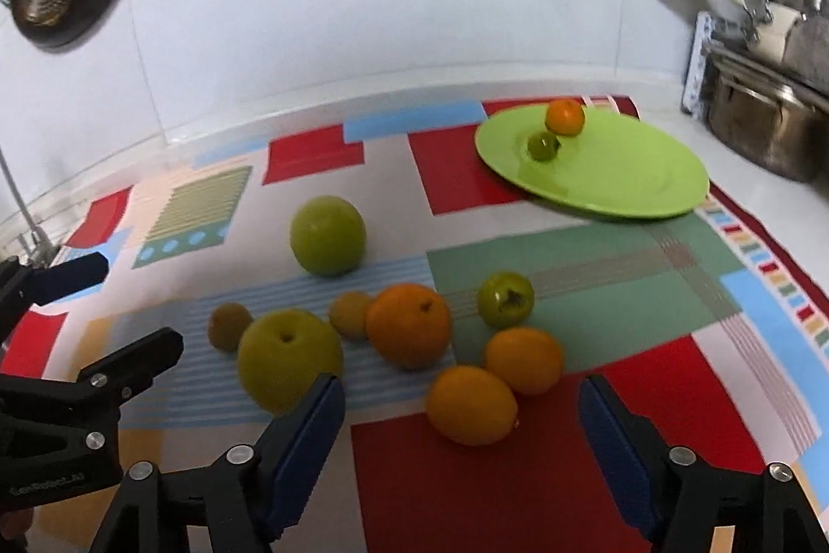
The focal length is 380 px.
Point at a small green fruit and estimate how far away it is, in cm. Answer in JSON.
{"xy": [504, 301], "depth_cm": 18.4}
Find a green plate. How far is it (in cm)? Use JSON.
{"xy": [621, 167], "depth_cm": 32.1}
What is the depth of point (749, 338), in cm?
18.2
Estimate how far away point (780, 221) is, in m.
0.275
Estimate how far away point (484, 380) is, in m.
0.145
